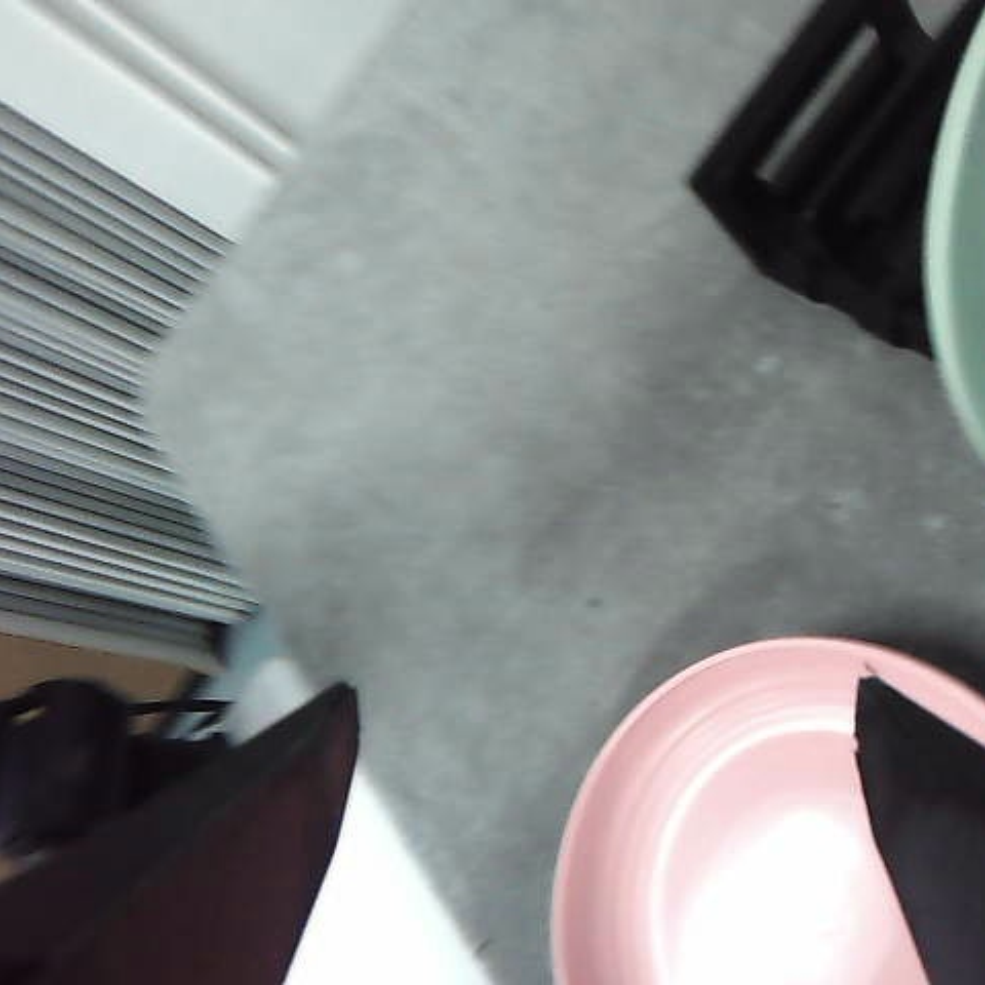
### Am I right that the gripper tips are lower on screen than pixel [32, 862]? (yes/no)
No.

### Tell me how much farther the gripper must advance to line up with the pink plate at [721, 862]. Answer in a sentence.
Along the gripper's pointing direction, the pink plate at [721, 862] lies ahead of the fingertips by 0.176 m.

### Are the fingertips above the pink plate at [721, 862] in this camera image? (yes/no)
Yes.

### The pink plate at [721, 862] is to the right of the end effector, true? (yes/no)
yes

